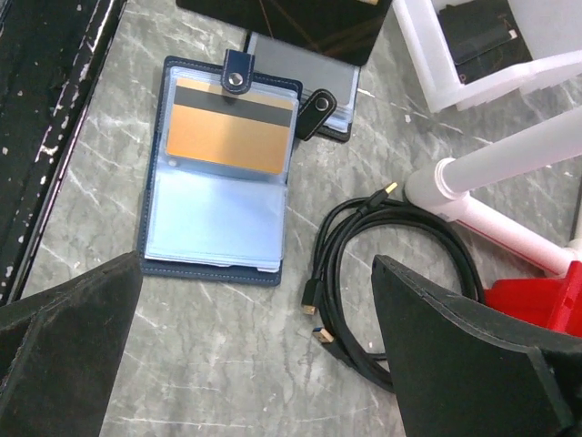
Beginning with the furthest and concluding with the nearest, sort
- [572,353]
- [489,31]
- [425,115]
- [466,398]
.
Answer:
[489,31] > [425,115] > [466,398] > [572,353]

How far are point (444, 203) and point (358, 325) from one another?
0.12 meters

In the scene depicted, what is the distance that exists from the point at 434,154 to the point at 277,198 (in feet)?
0.55

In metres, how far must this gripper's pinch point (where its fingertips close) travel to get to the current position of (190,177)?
0.15

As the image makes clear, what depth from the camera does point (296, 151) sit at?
321 mm

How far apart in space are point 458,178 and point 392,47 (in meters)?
0.16

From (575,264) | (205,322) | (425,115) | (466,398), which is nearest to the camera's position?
(466,398)

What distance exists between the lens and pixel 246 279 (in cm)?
28.2

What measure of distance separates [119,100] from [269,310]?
7.42 inches

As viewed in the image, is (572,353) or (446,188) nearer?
(572,353)

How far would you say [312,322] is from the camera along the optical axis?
0.994 feet

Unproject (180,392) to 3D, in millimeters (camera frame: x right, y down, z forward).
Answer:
(-75, 117, 262)

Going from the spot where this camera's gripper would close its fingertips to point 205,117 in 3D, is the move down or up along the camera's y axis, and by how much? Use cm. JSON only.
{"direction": "up", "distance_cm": 8.9}

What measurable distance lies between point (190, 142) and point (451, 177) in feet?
0.63

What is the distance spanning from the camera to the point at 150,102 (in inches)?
11.25

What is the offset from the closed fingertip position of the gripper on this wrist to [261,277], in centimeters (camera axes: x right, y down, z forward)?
(-0.8, 2.4, 13.6)

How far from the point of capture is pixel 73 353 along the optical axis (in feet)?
0.32

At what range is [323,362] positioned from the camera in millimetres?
301

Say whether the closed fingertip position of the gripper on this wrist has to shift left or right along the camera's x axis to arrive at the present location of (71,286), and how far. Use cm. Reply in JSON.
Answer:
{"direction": "left", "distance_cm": 4.6}

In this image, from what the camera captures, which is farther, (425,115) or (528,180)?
(528,180)

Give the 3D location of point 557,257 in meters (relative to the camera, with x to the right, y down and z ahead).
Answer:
(0.238, 0.034, 0.364)

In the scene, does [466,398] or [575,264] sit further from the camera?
[575,264]

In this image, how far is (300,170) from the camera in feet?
1.05

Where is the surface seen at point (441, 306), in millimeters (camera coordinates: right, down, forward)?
(36, 21, 96)

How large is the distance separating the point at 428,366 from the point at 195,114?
0.23 m

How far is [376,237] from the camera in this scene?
0.34 m

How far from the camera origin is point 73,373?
0.10 metres
